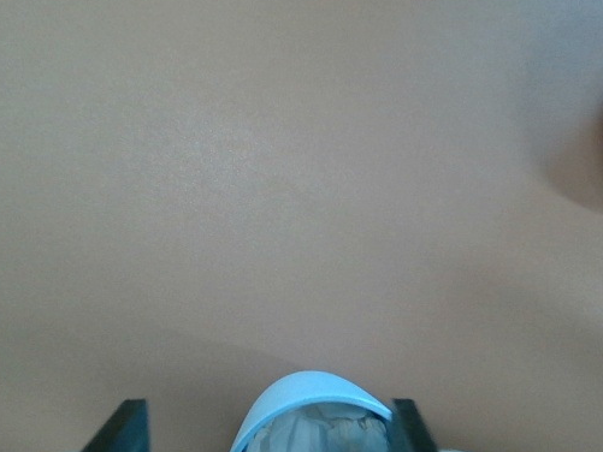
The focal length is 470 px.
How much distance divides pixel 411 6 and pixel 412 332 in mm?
200

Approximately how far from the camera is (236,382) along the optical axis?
0.857 feet

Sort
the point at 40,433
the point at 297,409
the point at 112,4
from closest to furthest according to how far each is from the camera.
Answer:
the point at 297,409, the point at 40,433, the point at 112,4

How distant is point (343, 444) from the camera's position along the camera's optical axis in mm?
193

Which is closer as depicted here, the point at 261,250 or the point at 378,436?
the point at 378,436

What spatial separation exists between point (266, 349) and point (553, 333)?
0.172 metres

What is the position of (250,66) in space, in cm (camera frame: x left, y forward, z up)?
(3.0, 28.1, 9.5)

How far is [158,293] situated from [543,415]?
0.236 metres

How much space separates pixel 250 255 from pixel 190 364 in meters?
0.070

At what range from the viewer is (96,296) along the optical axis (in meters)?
0.261

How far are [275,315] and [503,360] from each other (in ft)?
0.453

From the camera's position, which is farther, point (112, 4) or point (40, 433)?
point (112, 4)

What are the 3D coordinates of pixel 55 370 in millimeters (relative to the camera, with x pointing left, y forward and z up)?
(136, 255, -81)

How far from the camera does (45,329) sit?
257 mm

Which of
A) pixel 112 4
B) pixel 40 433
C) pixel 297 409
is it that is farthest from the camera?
pixel 112 4

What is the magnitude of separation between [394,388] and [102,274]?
0.179 m

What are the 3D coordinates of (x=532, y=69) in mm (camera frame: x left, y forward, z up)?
(-145, 295, 99)

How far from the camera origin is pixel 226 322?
0.867ft

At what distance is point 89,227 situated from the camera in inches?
10.41

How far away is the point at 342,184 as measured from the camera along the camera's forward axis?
0.911 ft

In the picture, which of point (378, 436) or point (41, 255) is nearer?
point (378, 436)

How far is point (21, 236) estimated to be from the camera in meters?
0.261

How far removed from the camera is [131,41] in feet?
0.910
